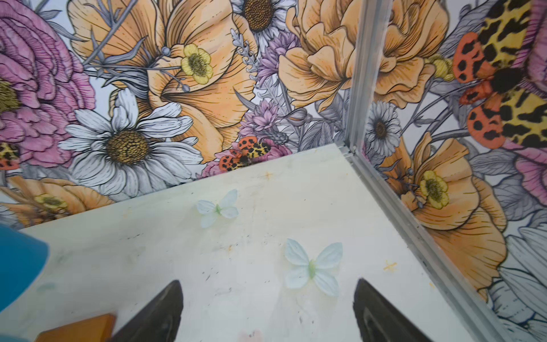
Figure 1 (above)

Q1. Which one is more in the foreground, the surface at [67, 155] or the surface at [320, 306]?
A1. It looks like the surface at [320, 306] is nearer.

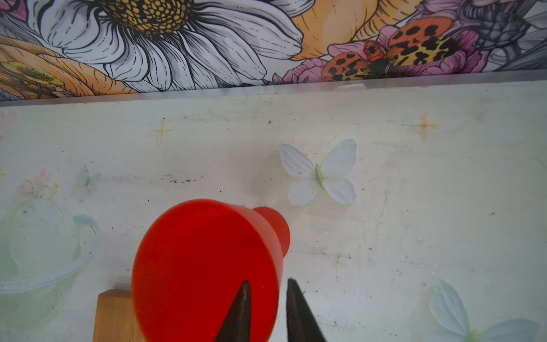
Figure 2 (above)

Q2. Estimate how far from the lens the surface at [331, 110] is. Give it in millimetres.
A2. Approximately 267 mm.

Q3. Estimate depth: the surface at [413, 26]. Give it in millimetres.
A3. Depth: 200 mm.

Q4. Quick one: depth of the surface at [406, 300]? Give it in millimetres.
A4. The camera is 227 mm from the surface at [406, 300].

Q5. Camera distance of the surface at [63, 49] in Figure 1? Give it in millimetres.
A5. Close to 326 mm.

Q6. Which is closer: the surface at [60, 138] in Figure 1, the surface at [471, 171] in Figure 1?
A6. That's the surface at [471, 171] in Figure 1.

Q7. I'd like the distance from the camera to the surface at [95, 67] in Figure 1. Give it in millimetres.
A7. 350 mm.

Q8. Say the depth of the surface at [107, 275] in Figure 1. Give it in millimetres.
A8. Around 389 mm.

